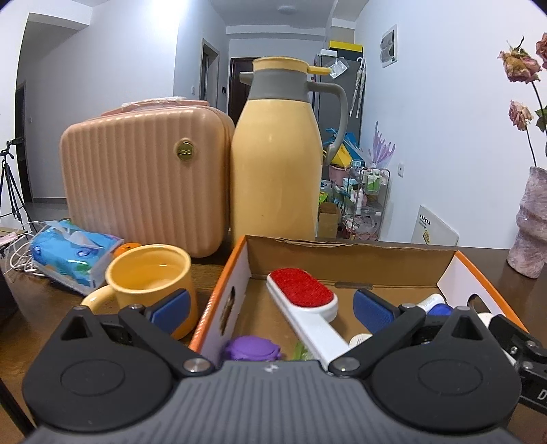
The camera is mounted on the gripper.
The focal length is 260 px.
Operator: The spot at pixel (432, 95) vs the cardboard box at (345, 249): is the first one farther from the camera? (Y/N)
Robot: Y.
Operator: what depth is the yellow mug at (150, 280) at
Answer in centimeters. Answer in a sentence.
Robot: I'd say 28.4 cm.
Operator: Check whether the distance from the camera to the tissue pack at (74, 253) exceeds 20 cm. (Y/N)
Robot: Y.
Operator: Tell me how far into the scene the lint brush at (303, 294) sits, measured from the camera. Answer in centimeters. Answer in a sentence.
Robot: I'd say 25.4 cm.
